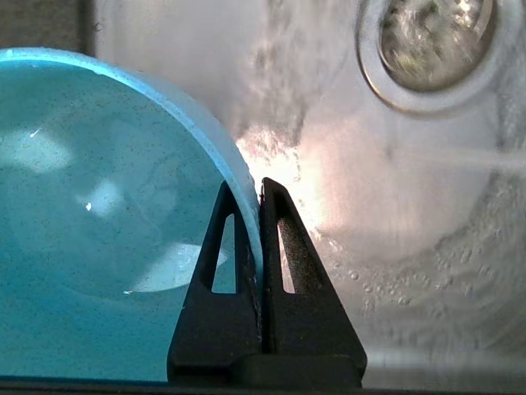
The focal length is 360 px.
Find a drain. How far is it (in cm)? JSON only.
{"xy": [436, 30], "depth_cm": 25.4}
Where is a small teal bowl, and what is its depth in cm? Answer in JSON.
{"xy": [58, 162], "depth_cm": 19.7}
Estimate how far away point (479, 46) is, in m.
0.25
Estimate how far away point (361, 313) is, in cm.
28.9
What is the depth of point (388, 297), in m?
0.29
